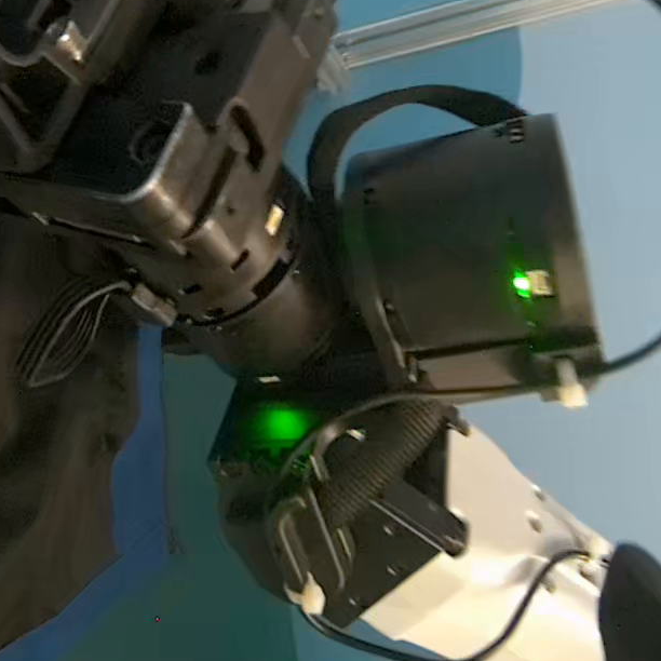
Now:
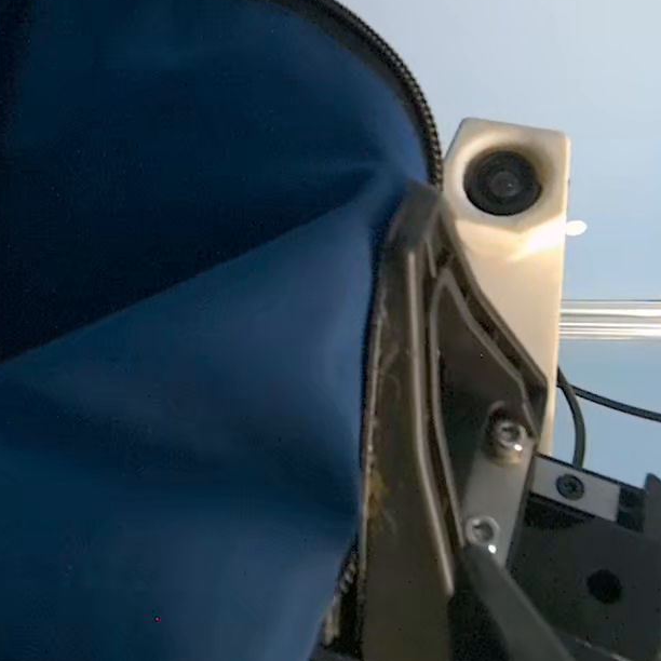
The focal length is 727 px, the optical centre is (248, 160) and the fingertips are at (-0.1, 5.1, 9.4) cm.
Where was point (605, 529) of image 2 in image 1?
[224, 19]
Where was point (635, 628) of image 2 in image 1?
[217, 85]
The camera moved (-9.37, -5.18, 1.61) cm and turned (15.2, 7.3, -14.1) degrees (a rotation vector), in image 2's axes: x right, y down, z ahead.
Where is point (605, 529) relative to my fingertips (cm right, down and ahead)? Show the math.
In image 1: (224, 19)
Lens distortion: small
Corrected for the turn = (224, 19) rotated by (-15.2, -7.3, 14.1) degrees = (143, 199)
Parallax in x = 143 − 605 = -462 px
Pixels from centre = 143 − 248 = -105 px
Depth = (focal length × move right − pixels from centre × move ahead) / parallax = (727 × (-9.37) − (-105) × 1.61) / (-462) = (-6811.99 − (-169.05)) / (-462) = -6642.94 / (-462) = 14.4 cm
Right of the camera ≈ 7.1 cm
Down from the camera ≈ 6.8 cm
From the fingertips = (right, down, depth) − fingertips = (7.1, 6.8, 14.4) − (-0.1, 5.1, 9.4) = (7.2, 1.7, 5.0) cm
If I closed now, would that point be between the fingertips? no
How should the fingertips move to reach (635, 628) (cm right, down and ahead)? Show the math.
In image 1: (217, 85)
Lens distortion: small
Corrected for the turn = (217, 85) rotated by (-15.2, -7.3, 14.1) degrees = (119, 261)
Parallax in x = 119 − 635 = -516 px
Pixels from centre = 119 − 248 = -129 px
Depth = (focal length × move right − pixels from centre × move ahead) / parallax = (727 × (-9.37) − (-129) × 1.61) / (-516) = (-6811.99 − (-207.69)) / (-516) = -6604.3 / (-516) = 12.8 cm
Right of the camera ≈ 6.8 cm
Down from the camera ≈ 7.6 cm
From the fingertips = (right, down, depth) − fingertips = (6.8, 7.6, 12.8) − (-0.1, 5.1, 9.4) = (6.9, 2.5, 3.4) cm
If I closed now, would that point be between the fingertips? no
